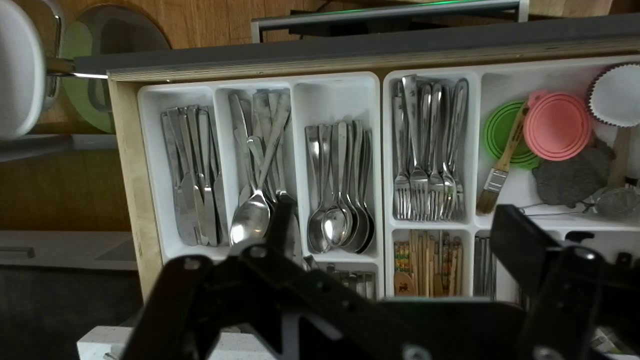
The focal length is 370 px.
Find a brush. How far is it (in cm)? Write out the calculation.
Location: (498, 173)
Edges: (482, 213), (527, 104)
Size in pixels = sqrt((527 - 482)**2 + (213 - 104)**2) = 118 px
Physical size ~ 16.4 cm
Depth = focal length * physical size / size in pixels = 370 * 16.4 / 118 = 51.4 cm
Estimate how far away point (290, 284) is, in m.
0.093
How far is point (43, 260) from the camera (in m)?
1.146
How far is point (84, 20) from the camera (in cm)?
135.3
